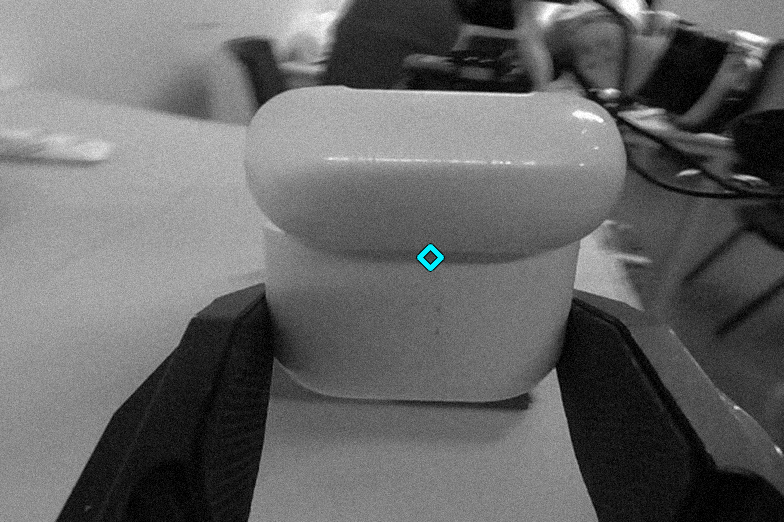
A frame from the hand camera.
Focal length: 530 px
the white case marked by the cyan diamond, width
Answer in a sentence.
I'd estimate 50 millimeters.
